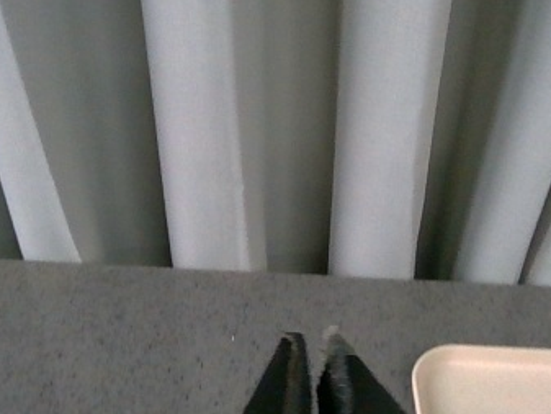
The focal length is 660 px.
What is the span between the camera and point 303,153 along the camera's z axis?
1.629ft

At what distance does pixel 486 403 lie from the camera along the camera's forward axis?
1.411 feet

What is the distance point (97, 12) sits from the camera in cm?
43.7

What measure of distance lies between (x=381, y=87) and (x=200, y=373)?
0.228m

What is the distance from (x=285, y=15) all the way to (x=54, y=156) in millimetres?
190

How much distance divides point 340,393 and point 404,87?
0.365m

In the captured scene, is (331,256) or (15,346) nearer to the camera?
(15,346)

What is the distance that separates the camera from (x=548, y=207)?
494 mm

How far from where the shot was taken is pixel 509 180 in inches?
18.53

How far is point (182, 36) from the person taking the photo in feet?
1.332

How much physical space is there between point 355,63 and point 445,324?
20.9 centimetres

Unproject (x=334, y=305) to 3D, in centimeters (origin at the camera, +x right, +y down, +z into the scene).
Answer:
(4.6, 7.7, 51.5)

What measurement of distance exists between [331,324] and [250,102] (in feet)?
0.587

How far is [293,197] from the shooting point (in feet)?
1.702

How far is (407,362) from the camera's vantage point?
461mm

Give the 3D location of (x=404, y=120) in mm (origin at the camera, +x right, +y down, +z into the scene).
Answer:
(86, -58, 441)

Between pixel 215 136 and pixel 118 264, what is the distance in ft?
0.576

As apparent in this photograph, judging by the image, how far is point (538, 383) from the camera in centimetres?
44.5

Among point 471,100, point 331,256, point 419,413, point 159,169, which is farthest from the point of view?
point 331,256

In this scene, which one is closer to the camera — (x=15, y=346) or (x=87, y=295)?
(x=15, y=346)

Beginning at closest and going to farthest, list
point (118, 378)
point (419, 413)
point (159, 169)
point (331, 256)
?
point (419, 413)
point (118, 378)
point (159, 169)
point (331, 256)

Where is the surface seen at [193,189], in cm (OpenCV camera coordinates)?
(-6.1, -1.3, 48.5)

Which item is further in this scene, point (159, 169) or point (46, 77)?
point (159, 169)
